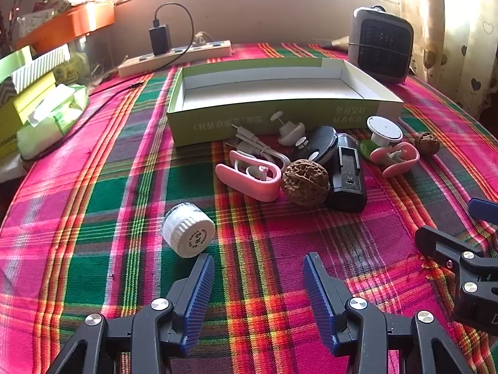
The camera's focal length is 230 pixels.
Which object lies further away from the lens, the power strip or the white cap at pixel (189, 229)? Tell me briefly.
That's the power strip.

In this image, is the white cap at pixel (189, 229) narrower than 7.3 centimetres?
yes

